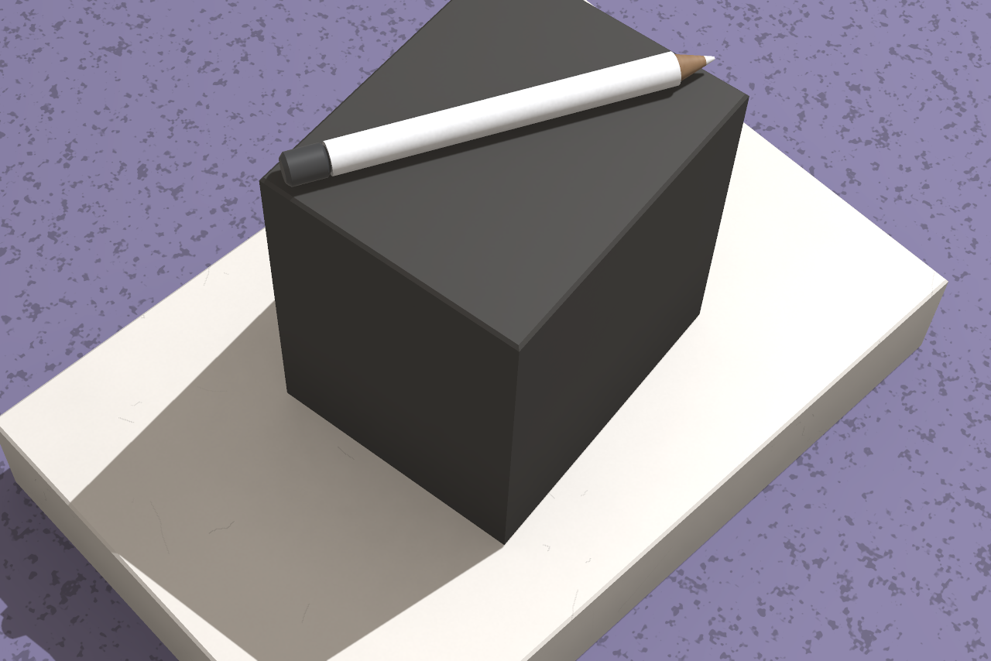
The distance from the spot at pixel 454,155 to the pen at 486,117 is one centimetre.
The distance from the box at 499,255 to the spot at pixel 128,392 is thirteen centimetres.
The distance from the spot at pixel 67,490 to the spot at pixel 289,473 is five centimetres.
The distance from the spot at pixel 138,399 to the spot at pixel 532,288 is thirteen centimetres.
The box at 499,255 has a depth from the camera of thirty-eight centimetres.
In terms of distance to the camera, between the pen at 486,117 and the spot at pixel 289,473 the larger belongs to the spot at pixel 289,473.
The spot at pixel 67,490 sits forty-five centimetres from the camera.
